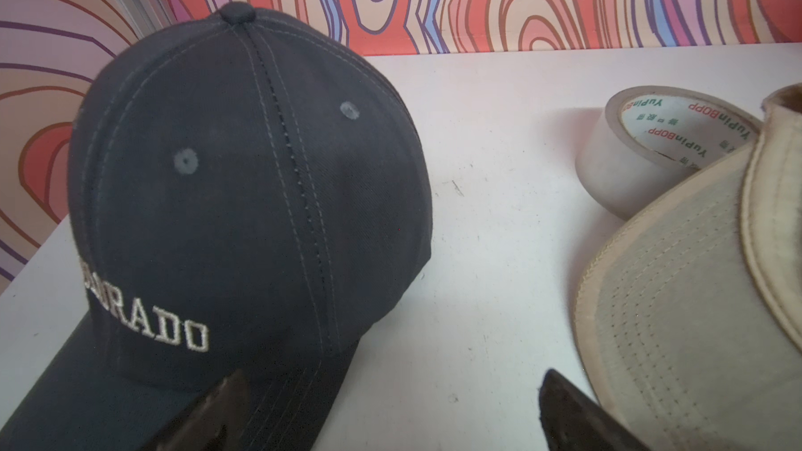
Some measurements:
If a sensor reports each object's distance from the lens in meters, which reading would be lower, the beige cap seen at 693,315 or the tape roll?
1: the tape roll 2: the beige cap
Answer: 2
Is it correct to say that the tape roll sits farther from the camera than the beige cap seen at 693,315?
1: yes 2: no
Answer: 1
Calling sorted(objects, key=lambda o: o.y) on pixel coordinates with y pointing down, which is last, the beige cap seen at 693,315 or the tape roll?
1: the beige cap 2: the tape roll
Answer: 1
